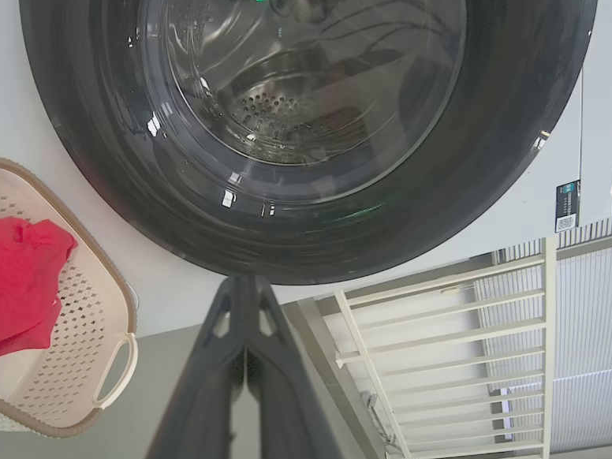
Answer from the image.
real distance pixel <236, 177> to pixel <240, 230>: 6.7 centimeters
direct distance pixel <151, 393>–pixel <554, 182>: 76.1 centimeters
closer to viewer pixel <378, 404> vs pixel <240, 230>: Pixel <240, 230>
